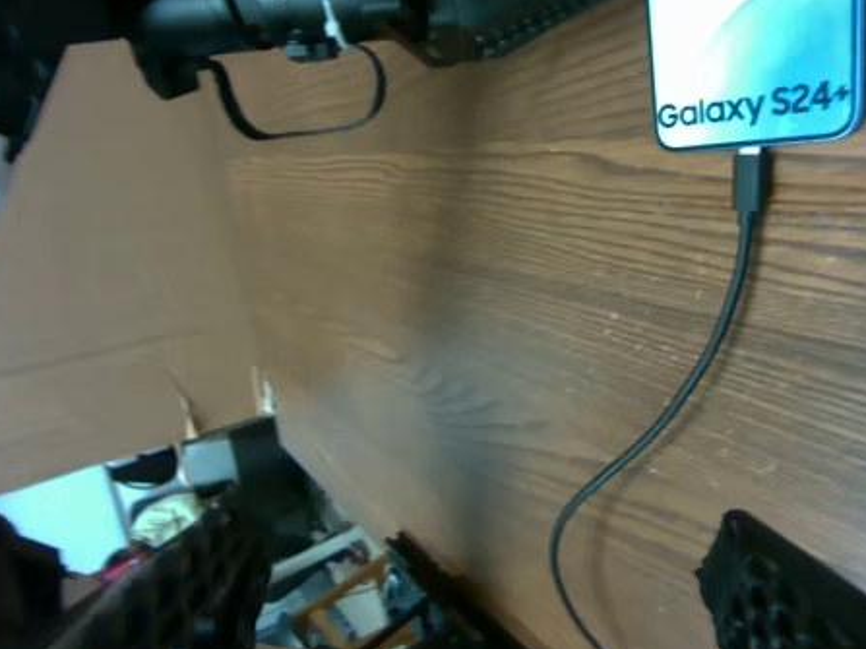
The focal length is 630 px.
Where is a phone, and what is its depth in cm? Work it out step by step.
Position in the image: (760, 37)
Edges: (651, 57), (865, 57)
Apparent size = 865 − 651 = 214 px
Actual size ≈ 7.6 cm
Distance = focal length × actual size ÷ apparent size = 630 × 7.6 ÷ 214 = 22.4 cm
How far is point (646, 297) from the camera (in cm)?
28.8
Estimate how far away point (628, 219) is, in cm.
28.5
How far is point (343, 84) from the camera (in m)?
0.486
